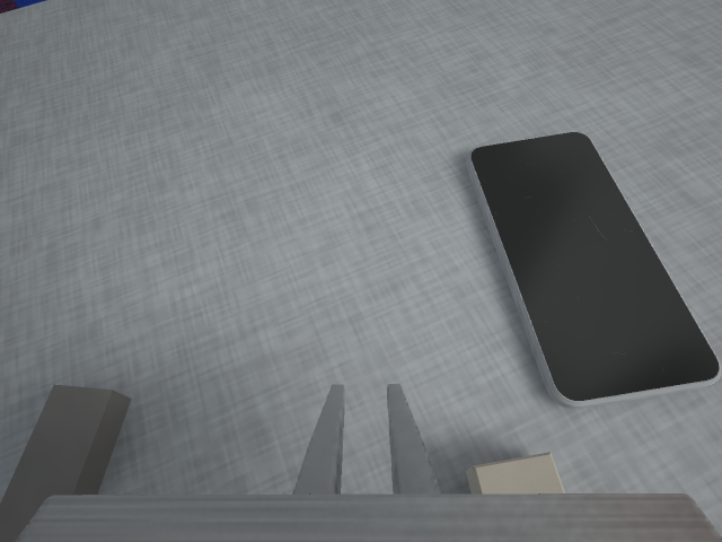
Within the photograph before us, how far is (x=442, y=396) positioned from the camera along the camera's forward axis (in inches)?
7.97

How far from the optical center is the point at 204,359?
22.1cm

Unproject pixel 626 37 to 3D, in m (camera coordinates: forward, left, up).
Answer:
(0.321, -0.195, 0.171)

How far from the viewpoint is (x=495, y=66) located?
316 millimetres

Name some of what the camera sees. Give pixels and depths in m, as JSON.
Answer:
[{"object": "block", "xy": [63, 452], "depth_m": 0.187}, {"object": "phone", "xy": [586, 276], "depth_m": 0.218}]

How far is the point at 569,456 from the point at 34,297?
0.287 m

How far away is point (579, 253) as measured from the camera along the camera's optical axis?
0.225m

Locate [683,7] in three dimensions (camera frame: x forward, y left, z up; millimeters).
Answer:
(334, -246, 201)

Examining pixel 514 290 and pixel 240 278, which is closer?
pixel 514 290

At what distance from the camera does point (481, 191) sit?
0.251m

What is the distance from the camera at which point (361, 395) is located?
0.674 feet

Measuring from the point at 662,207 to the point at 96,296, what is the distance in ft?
1.054

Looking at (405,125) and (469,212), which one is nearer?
(469,212)

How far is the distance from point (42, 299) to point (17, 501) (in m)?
0.110

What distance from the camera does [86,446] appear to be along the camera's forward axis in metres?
0.187

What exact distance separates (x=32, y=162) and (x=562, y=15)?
1.333ft

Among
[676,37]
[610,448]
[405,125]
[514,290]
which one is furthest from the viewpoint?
[676,37]

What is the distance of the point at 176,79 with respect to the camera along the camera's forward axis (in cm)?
33.7
